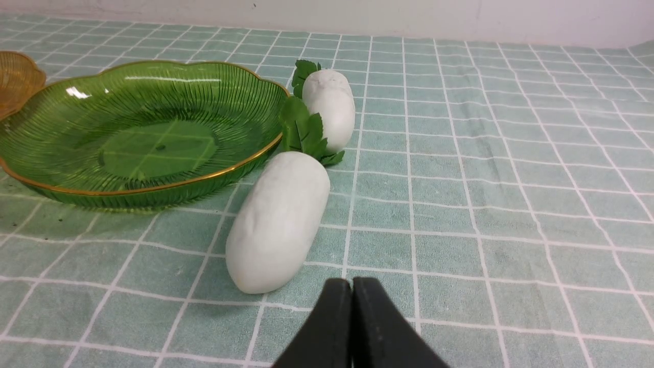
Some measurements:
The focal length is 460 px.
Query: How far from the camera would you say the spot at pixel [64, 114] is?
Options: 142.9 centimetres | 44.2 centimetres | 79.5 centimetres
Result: 44.2 centimetres
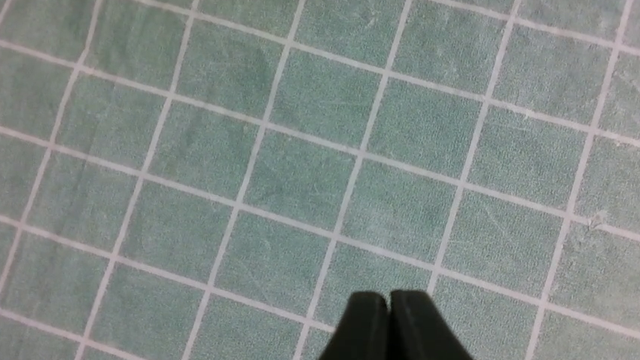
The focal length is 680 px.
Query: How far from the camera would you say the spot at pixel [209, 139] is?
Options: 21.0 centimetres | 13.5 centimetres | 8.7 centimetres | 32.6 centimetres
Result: 32.6 centimetres
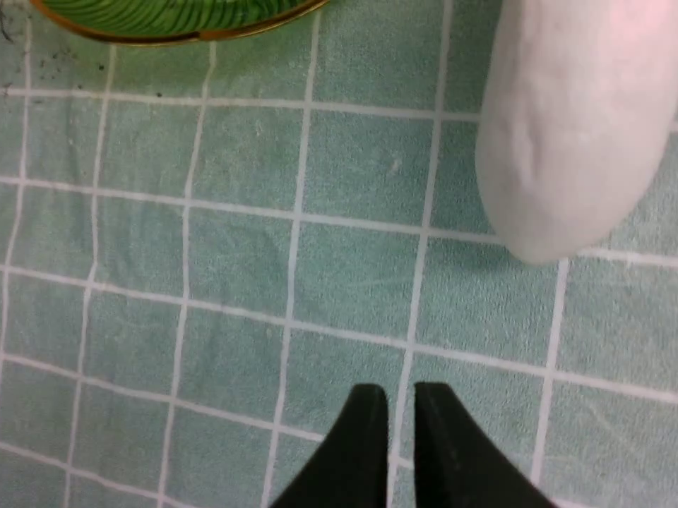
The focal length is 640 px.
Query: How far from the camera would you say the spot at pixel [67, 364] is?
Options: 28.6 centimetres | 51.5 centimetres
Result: 28.6 centimetres
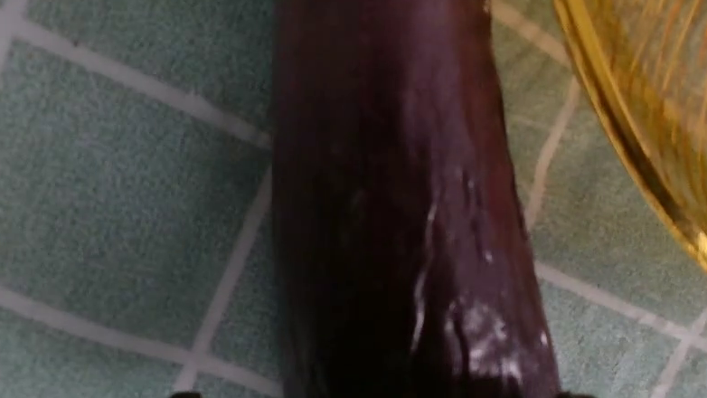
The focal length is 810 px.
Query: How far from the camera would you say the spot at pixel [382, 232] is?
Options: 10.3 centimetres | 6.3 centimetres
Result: 10.3 centimetres
